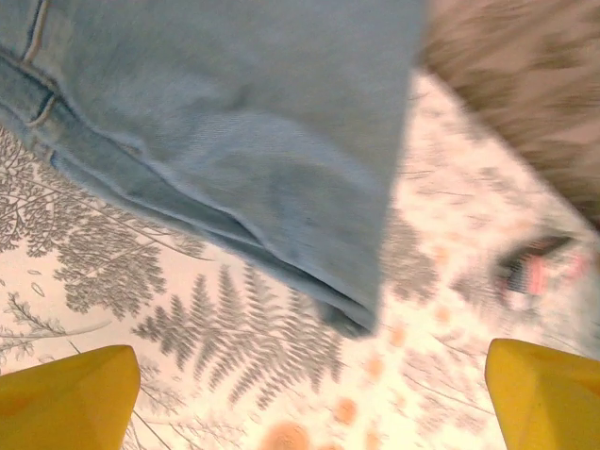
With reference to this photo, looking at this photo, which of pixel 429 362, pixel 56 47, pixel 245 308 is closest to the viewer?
pixel 56 47

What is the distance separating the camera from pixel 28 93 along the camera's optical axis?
0.168 meters

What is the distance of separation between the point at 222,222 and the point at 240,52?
108 millimetres

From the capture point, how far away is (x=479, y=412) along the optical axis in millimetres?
360

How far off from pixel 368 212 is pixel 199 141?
12.8cm

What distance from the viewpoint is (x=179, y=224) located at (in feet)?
0.768

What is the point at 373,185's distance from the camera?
0.274 meters

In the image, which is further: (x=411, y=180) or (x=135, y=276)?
(x=411, y=180)

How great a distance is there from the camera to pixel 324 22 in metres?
0.265

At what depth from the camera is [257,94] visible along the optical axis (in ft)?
0.768

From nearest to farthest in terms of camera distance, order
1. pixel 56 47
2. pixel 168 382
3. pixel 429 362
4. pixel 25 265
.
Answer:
pixel 56 47 < pixel 25 265 < pixel 168 382 < pixel 429 362

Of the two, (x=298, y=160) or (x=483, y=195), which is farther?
(x=483, y=195)

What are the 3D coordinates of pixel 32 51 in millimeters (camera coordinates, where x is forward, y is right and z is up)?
(167, -122, 79)

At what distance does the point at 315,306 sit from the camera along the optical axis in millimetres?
286

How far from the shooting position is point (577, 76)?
352 mm

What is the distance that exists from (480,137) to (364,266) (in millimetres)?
267

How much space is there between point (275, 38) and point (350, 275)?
0.549 feet

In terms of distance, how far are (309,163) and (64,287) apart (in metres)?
0.166

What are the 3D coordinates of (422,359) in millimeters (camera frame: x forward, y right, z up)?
(333, 112, -123)

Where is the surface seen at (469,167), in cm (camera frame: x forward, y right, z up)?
(40.3, 18.7, 6.4)

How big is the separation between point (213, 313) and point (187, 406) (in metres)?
0.059

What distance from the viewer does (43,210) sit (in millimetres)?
209

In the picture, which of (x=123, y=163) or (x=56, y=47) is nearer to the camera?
(x=56, y=47)
